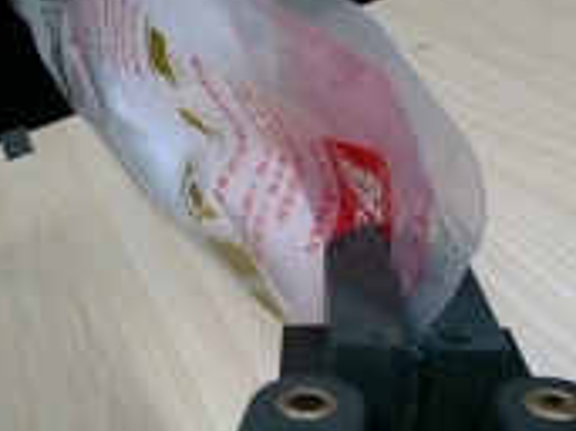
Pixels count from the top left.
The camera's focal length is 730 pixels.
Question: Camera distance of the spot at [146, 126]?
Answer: Approx. 17.1 cm.

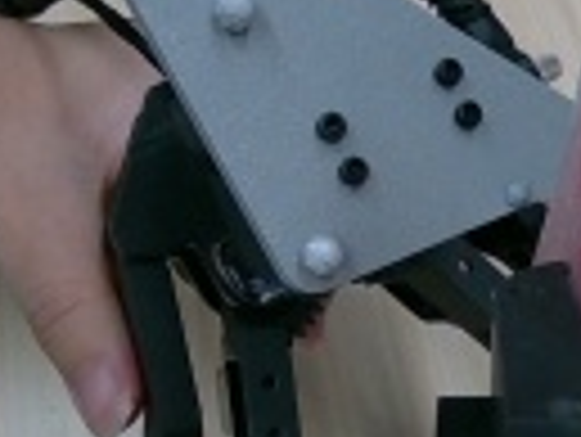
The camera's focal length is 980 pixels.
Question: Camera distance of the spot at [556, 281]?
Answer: Approx. 10.8 cm.

